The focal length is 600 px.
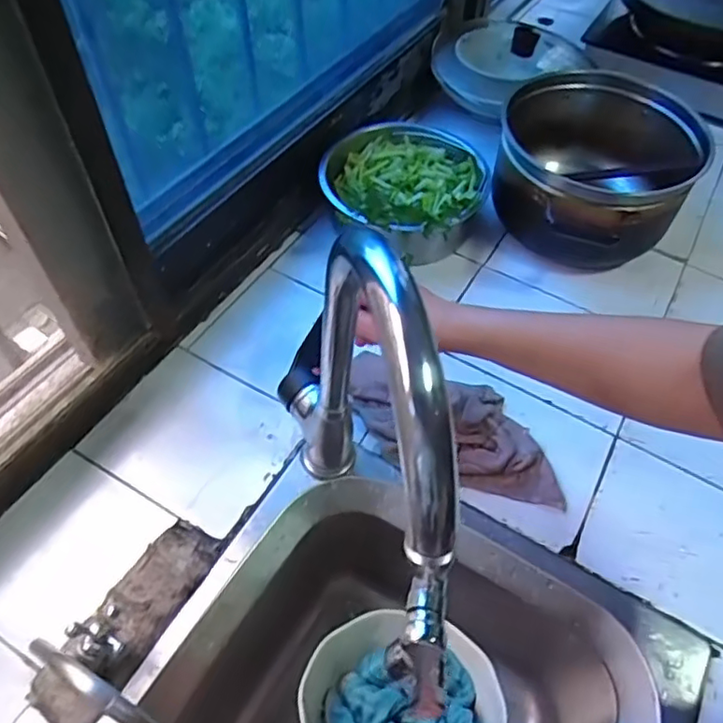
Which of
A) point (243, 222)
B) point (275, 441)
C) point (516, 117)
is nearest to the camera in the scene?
point (275, 441)

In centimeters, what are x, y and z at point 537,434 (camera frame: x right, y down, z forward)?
(18.1, 7.5, 61.0)

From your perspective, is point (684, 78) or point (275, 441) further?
point (684, 78)

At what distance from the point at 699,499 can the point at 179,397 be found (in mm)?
529

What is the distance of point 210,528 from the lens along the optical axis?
0.55 m

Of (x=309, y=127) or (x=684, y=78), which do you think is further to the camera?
(x=684, y=78)

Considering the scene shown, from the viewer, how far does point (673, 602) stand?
51.8 cm

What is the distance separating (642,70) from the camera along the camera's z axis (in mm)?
861

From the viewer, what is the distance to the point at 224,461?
0.59 metres

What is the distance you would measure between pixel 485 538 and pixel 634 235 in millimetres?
391

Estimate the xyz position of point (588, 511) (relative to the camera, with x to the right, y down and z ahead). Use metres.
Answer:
(0.217, 0.143, 0.565)

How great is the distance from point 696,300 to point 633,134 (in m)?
0.23

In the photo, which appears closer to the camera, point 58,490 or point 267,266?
point 58,490

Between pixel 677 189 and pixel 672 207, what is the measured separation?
4.2 cm

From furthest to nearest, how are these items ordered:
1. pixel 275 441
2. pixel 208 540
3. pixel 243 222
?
pixel 243 222, pixel 275 441, pixel 208 540

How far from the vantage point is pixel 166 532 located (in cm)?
54.5

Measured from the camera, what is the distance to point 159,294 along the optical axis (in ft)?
1.93

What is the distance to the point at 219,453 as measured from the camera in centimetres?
59.5

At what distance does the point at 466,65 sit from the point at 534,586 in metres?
0.68

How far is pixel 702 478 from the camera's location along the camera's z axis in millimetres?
582

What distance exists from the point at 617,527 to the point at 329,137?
54.5 cm

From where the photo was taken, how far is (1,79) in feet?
1.25

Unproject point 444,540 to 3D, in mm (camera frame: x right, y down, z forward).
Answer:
(37, 78, 262)
